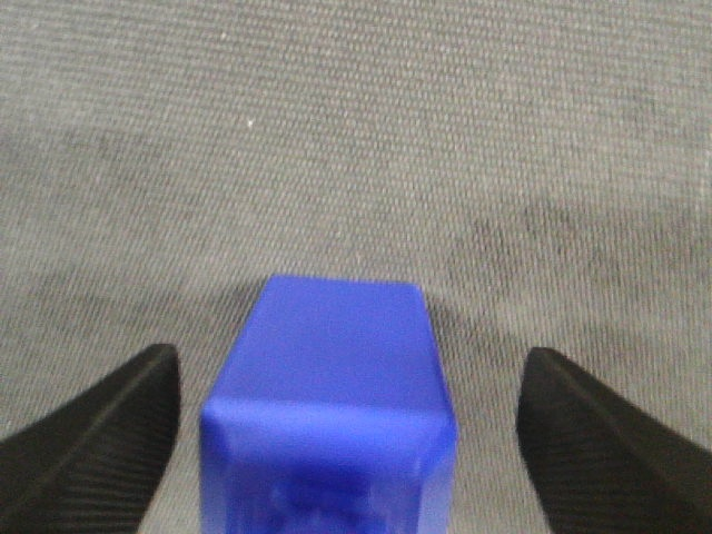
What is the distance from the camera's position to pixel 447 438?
9.5 centimetres

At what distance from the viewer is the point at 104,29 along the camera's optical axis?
0.154 meters

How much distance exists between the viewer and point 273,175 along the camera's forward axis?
6.36 inches

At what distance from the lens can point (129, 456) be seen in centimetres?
9.2

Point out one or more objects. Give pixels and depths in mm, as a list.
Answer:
- block [335,379]: 106 mm

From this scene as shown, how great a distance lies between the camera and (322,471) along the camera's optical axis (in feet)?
0.306

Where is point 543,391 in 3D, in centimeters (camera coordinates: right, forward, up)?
(3.7, 10.9, -2.8)

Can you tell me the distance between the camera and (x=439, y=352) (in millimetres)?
173

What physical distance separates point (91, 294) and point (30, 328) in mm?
24

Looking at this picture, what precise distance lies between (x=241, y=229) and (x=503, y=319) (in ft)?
0.278

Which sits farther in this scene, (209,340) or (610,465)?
(209,340)

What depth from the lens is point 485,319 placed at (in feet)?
0.561

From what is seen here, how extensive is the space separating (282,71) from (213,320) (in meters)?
0.079

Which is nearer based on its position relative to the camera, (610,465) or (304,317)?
(610,465)

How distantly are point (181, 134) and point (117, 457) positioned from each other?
0.099 metres

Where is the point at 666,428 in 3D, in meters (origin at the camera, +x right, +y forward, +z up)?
(0.049, 0.088, -0.028)

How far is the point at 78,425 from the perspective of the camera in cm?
8.1

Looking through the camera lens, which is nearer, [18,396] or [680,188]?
[680,188]
